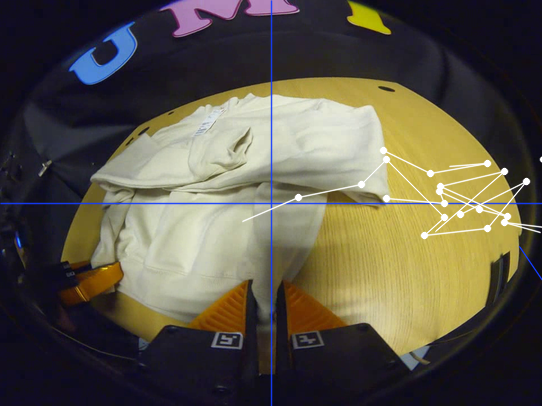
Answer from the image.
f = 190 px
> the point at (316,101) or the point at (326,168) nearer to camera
The point at (326,168).
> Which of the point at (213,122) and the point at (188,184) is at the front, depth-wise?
The point at (188,184).
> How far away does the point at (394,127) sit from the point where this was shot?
25.0 centimetres.
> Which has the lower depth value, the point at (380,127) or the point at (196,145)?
The point at (380,127).
